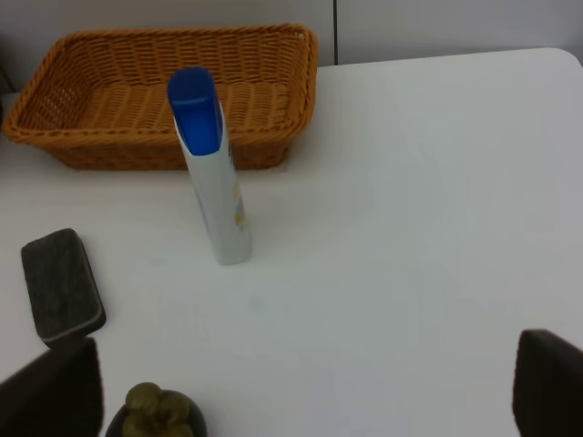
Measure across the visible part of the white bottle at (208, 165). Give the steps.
Real size ≈ 3.1 cm
Edges: (188, 171), (232, 160)
Size in pixels = √((232 − 188)² + (171 − 160)²) = 45 px
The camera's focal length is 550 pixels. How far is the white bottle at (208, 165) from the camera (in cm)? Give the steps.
Distance from the camera = focal length × real size / size in pixels = 550 × 3.1 / 45 = 37.9 cm
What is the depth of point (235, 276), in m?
0.461
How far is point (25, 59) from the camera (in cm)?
70.8
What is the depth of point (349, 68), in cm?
65.4
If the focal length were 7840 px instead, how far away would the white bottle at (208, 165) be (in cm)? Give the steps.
Distance from the camera = focal length × real size / size in pixels = 7840 × 3.1 / 45 = 540.1 cm
